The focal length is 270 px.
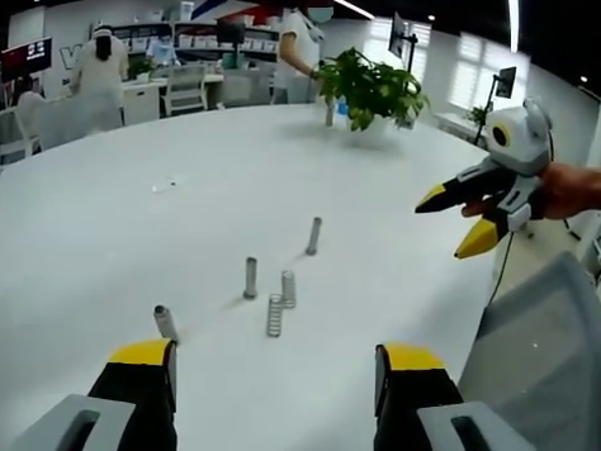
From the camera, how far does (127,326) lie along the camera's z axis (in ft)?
0.770

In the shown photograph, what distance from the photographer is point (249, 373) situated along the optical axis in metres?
0.226

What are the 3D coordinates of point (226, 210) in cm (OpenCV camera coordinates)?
(-12.6, -2.5, 44.6)

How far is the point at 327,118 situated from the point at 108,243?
0.908m

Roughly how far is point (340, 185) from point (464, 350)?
1.393ft

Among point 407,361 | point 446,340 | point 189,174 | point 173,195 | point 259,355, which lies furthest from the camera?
point 189,174

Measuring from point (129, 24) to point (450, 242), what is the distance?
19.244 feet

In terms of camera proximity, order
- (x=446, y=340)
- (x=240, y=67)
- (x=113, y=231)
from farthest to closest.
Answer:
(x=240, y=67), (x=113, y=231), (x=446, y=340)

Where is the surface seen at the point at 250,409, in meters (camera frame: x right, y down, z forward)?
(-0.042, 0.164, 0.195)

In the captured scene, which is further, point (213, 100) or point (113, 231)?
point (213, 100)

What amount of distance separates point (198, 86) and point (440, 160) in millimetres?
2751

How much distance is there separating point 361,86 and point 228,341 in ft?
2.551

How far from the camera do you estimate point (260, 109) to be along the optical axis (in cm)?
121.5

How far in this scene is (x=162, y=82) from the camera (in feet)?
7.909

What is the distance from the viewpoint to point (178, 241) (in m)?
0.364

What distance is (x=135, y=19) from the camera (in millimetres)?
3270

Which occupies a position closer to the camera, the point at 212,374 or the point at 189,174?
the point at 212,374

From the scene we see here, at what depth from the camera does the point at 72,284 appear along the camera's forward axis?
253 millimetres

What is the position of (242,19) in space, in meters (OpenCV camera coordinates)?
(-1.196, -4.605, 4.590)

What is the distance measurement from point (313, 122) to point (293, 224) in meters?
0.800

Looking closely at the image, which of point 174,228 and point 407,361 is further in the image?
point 174,228

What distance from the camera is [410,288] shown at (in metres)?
0.352

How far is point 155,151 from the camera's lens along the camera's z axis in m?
0.643
